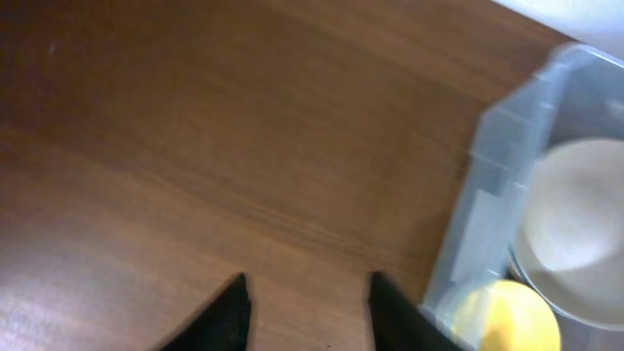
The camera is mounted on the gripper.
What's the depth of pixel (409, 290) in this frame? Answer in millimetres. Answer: 394mm
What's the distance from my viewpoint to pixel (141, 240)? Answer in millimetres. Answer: 371mm
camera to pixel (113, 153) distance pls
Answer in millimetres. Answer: 380mm
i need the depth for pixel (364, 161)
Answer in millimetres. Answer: 408mm
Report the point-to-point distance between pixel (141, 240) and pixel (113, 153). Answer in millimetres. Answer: 111mm
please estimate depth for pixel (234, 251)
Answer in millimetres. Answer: 380mm
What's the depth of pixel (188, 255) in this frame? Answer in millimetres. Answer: 374mm
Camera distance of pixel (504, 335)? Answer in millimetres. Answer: 361mm
